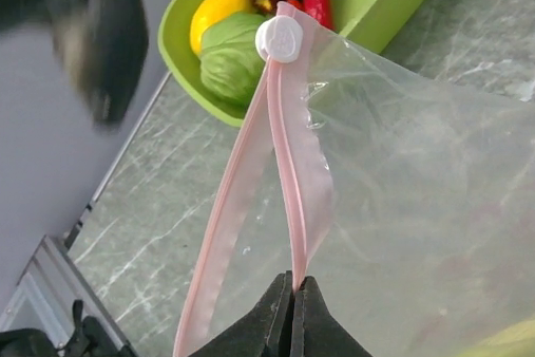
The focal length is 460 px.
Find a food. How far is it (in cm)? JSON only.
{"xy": [231, 64], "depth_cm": 48.3}
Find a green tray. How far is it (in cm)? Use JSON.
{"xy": [378, 1], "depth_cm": 40.5}
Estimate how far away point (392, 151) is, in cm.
43.9
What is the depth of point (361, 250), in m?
0.42
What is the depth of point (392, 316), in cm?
40.0
